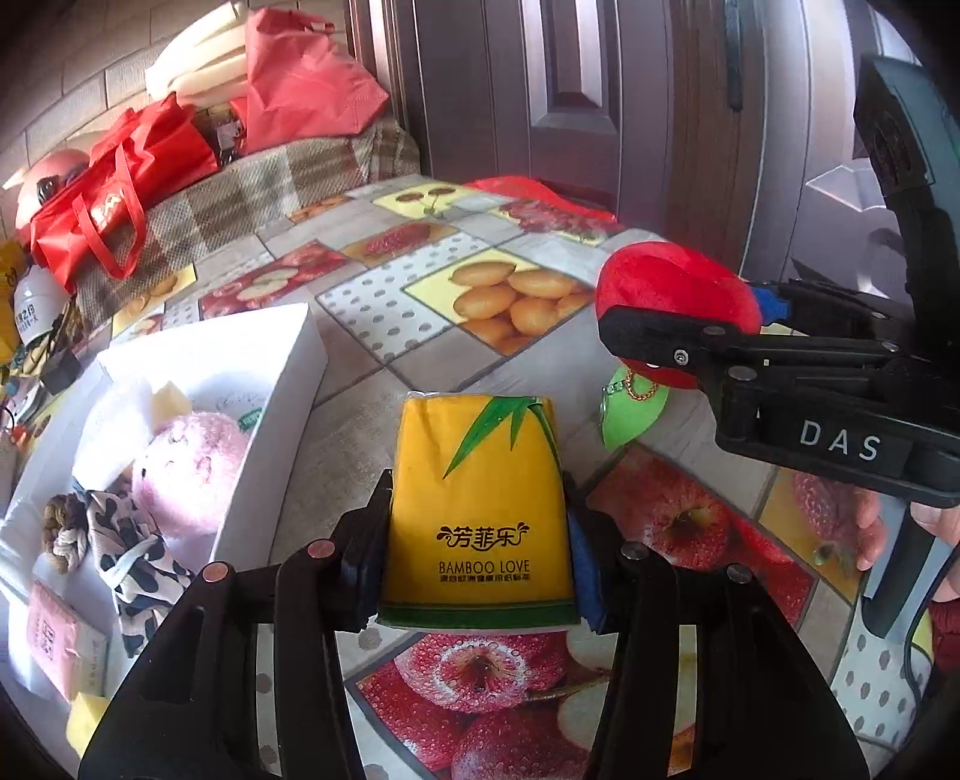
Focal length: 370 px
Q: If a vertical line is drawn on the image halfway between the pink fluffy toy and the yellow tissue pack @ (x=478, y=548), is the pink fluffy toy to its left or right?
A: left
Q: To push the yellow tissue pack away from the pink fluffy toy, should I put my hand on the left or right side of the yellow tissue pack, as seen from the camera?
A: left
